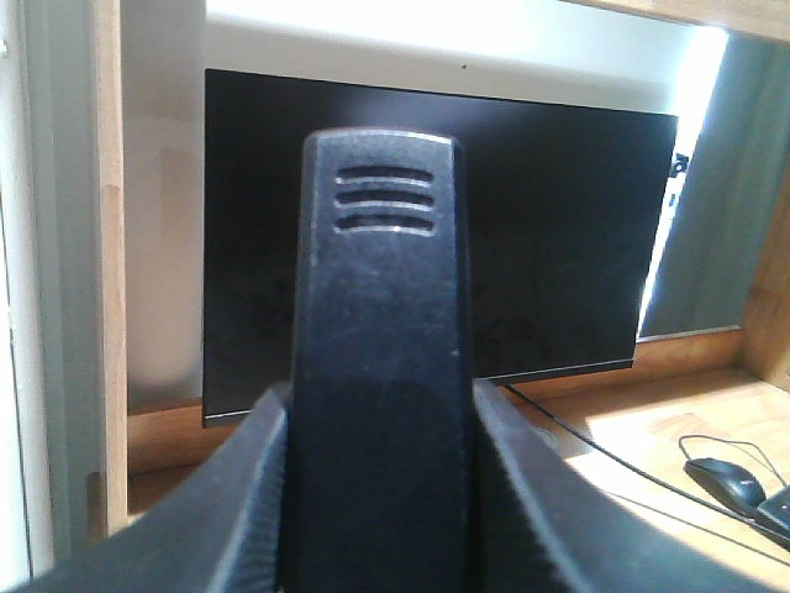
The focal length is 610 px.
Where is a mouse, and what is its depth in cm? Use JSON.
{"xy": [725, 481], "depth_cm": 79.3}
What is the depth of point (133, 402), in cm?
74.1
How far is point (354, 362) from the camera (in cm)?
9.4
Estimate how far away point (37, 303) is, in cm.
57.1
